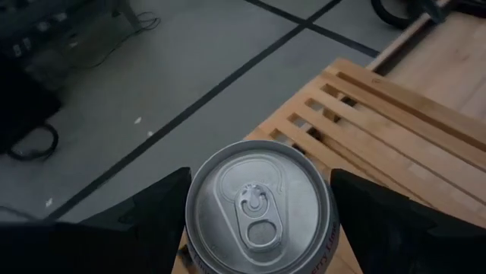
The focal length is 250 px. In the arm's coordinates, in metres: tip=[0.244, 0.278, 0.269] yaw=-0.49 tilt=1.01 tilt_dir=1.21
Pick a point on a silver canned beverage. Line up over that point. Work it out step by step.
Silver canned beverage: pixel (262, 221)
Where the gripper would land: (267, 182)
Gap right in the picture ≈ -0.002 m
Gap up in the picture ≈ -0.022 m
Picture right, in the arm's axes = (cos(yaw), sin(yaw)) = (cos(-0.49), sin(-0.49)) = (0.882, -0.471)
Picture up, in the arm's axes = (-sin(yaw), cos(yaw)) = (0.471, 0.882)
Move = gap right × picture right + gap up × picture up = -0.002 × (0.882, -0.471) + (-0.022) × (0.471, 0.882) = (-0.012, -0.018) m
New position = tip + move = (0.244, 0.278) + (-0.012, -0.018) = (0.232, 0.260) m
Length of the move = √((-0.012)² + (-0.018)²) = 0.022 m
Lined up before the move (within 0.02 m)? 0.022 ≥ 0.02, so no
